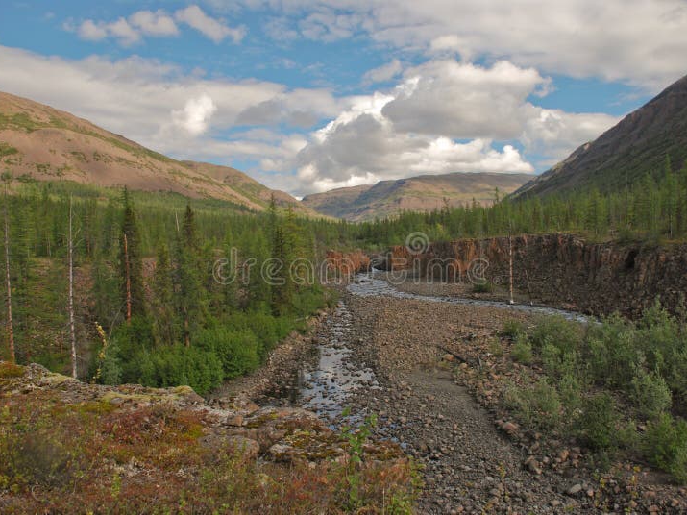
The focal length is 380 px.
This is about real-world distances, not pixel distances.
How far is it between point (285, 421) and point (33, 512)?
31.4 feet

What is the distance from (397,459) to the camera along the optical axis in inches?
515

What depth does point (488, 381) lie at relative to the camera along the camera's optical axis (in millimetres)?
21322

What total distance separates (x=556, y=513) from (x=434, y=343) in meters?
19.7

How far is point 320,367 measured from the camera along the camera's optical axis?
2781 centimetres

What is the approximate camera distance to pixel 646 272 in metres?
36.4

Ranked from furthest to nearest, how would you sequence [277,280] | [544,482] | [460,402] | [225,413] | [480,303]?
[480,303], [277,280], [460,402], [225,413], [544,482]

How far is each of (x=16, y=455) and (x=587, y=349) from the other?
2688cm

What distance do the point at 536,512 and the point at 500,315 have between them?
31.3 metres

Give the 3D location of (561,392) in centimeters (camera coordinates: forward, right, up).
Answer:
(1766, 1035, -641)

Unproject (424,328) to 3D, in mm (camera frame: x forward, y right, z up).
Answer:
(35513, 7622, -6666)

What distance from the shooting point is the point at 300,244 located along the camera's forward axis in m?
49.7

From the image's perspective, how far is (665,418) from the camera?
12165mm

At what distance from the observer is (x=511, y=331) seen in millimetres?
30560

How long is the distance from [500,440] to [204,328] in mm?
22472

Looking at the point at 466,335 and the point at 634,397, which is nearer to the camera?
the point at 634,397

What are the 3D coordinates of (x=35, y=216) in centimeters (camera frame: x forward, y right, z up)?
(6639, -5202, 685)

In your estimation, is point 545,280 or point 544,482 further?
point 545,280

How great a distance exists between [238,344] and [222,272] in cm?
1449

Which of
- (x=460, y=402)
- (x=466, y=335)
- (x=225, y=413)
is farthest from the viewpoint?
(x=466, y=335)

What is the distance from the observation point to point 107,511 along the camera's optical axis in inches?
267

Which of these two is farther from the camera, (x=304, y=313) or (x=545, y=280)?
(x=545, y=280)

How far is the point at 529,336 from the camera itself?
93.8 feet
